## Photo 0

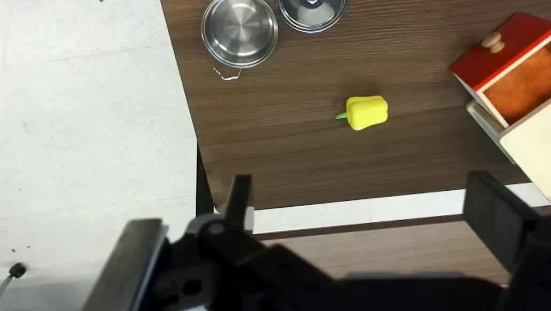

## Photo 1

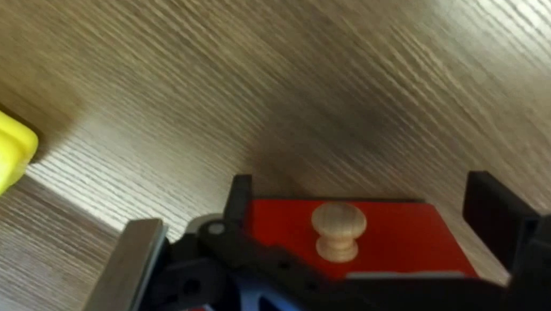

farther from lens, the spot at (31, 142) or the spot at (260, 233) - the spot at (31, 142)
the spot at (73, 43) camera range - 0.20 meters
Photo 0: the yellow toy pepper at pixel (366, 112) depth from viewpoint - 0.56 meters
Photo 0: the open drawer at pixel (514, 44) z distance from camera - 0.47 meters
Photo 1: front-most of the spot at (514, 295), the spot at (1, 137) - the spot at (514, 295)
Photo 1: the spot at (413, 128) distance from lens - 0.20 meters
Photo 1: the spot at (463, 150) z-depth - 0.20 meters
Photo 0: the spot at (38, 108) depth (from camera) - 1.47 meters
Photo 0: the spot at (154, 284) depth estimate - 0.10 meters
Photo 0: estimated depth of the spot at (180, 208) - 1.71 meters
